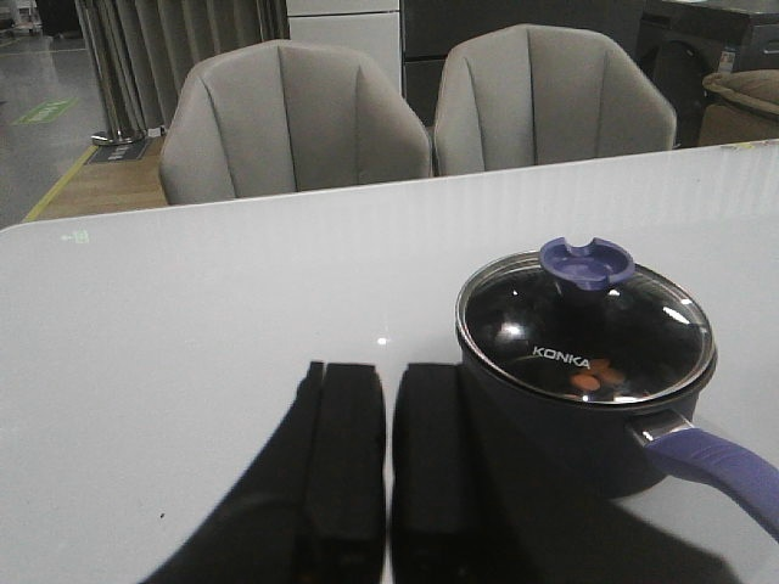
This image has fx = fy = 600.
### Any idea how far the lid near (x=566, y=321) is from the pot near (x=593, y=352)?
about 2.9 centimeters

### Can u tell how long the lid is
about 17.0 centimeters

